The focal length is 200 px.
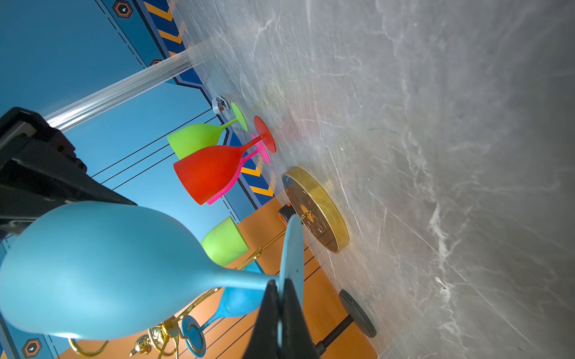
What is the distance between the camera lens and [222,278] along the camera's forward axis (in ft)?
0.349

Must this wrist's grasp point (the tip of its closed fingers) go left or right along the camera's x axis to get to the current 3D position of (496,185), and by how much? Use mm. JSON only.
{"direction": "right", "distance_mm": 106}

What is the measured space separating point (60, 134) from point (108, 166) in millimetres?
627

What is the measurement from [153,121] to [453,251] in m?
0.865

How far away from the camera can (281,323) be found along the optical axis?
0.069 metres

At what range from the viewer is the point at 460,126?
9.9cm

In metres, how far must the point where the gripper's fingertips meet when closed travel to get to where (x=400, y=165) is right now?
0.114

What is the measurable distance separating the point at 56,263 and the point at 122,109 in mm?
837

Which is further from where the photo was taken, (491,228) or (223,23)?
(223,23)

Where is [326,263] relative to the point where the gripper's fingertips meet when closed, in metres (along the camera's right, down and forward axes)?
(0.122, 0.172, 0.451)

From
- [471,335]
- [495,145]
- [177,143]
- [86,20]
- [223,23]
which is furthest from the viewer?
[86,20]

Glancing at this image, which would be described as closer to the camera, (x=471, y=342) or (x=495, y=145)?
(x=495, y=145)

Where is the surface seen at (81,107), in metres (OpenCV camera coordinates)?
(-0.662, -0.214, 0.668)

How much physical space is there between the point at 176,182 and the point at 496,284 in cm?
76.2

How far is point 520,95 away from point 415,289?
20.9 centimetres

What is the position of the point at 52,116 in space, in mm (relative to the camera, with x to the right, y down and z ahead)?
(-738, -180, 649)

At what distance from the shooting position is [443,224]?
0.458 feet

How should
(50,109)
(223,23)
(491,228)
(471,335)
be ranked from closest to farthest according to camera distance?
(491,228) < (471,335) < (223,23) < (50,109)

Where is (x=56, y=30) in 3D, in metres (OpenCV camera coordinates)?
(-0.557, -0.339, 0.497)

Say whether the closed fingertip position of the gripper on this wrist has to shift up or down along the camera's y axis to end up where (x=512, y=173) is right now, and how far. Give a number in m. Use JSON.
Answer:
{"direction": "up", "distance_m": 0.052}

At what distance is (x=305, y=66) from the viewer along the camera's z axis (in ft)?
0.580

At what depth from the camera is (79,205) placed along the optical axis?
0.365ft

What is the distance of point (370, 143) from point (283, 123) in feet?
0.494

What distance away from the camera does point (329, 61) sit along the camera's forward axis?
5.90 inches

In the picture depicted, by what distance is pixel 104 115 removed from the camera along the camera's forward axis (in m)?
0.715

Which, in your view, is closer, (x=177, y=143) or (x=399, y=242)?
(x=399, y=242)

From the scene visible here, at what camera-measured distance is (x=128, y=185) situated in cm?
68.0
